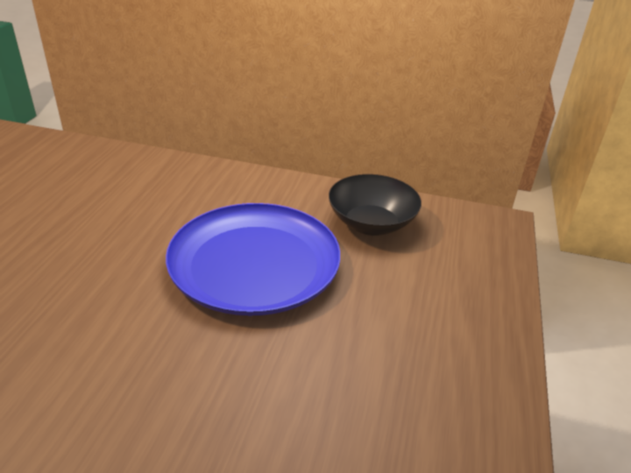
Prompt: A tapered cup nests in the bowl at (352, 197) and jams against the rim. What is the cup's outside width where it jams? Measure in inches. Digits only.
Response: 5.1

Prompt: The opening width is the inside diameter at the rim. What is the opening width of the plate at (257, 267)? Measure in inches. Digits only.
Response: 8.5

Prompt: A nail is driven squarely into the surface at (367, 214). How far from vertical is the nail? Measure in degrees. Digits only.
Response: 0

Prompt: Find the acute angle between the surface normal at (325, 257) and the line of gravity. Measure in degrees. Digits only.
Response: 21

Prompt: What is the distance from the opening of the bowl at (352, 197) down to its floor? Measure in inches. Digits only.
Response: 1.5

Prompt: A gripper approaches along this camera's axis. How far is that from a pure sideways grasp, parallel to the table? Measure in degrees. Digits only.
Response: 37

